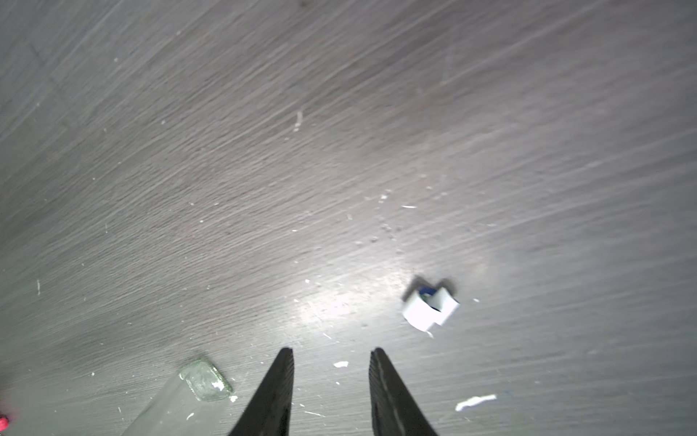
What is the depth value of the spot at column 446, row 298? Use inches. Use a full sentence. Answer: Relative to the camera, the spot at column 446, row 298 sits at a depth of 6.6 in.
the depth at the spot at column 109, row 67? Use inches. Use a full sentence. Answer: Seen from the camera, the spot at column 109, row 67 lies at a depth of 6.8 in.
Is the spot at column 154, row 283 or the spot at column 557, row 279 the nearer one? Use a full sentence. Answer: Of the spot at column 154, row 283 and the spot at column 557, row 279, the lower depth value goes to the spot at column 557, row 279.
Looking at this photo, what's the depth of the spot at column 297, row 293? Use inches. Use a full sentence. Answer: In this image, the depth of the spot at column 297, row 293 is roughly 7.9 in.
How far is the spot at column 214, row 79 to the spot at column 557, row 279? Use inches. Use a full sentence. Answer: The spot at column 214, row 79 and the spot at column 557, row 279 are 9.9 in apart.
